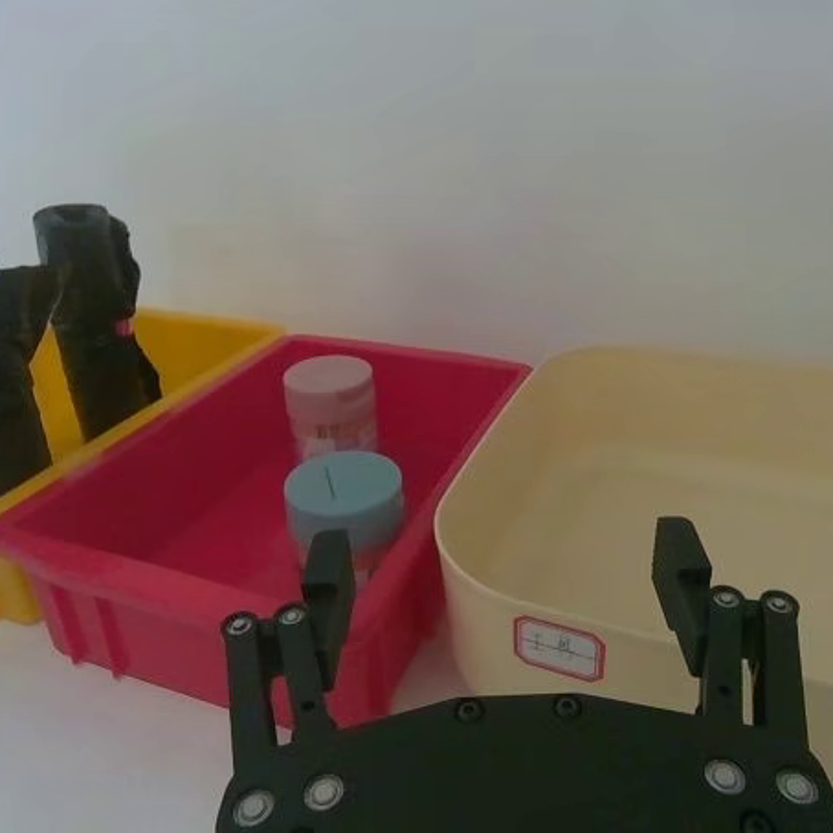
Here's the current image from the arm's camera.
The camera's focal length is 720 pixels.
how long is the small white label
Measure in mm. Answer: 32 mm
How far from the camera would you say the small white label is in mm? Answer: 242 mm
